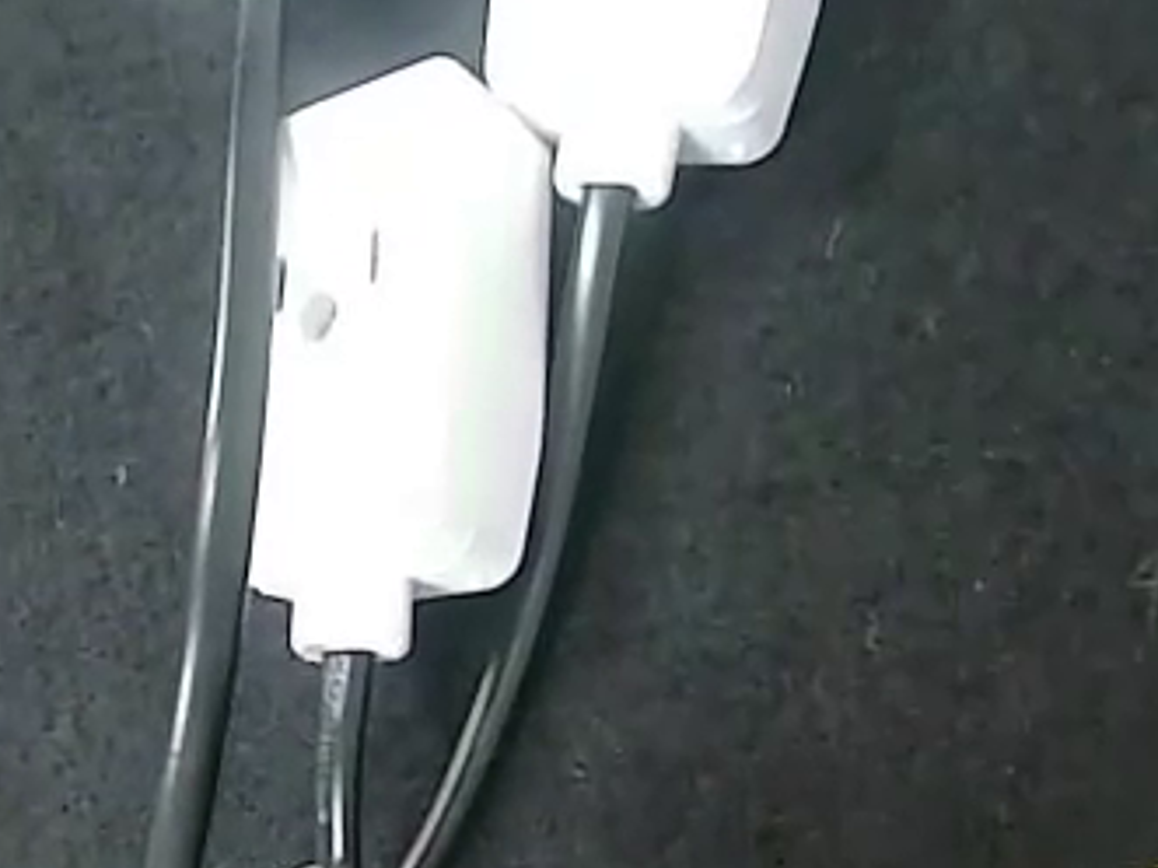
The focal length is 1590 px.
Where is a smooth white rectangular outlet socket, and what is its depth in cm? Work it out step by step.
Position in the image: (411, 306)
Endpoints: (384, 655), (432, 62)
Size in pixels = √((432 - 384)² + (655 - 62)²) = 595 px
Physical size ≈ 5.8 cm
Distance from the camera = focal length · physical size / size in pixels = 1590 · 5.8 / 595 = 15.5 cm
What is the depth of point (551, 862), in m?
0.157
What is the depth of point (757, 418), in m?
0.159
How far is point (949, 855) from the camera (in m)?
0.143
